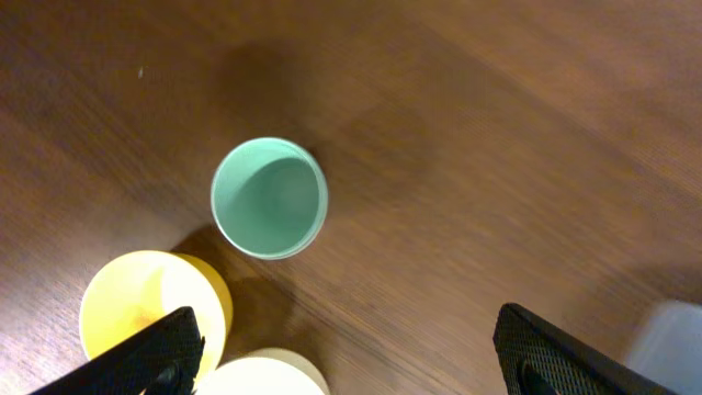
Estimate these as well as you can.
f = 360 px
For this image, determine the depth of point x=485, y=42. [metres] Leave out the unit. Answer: 0.309
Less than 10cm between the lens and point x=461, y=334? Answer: No.
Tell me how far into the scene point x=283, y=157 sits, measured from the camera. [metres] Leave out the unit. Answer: 0.283
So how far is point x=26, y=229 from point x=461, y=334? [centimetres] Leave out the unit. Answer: 42.2
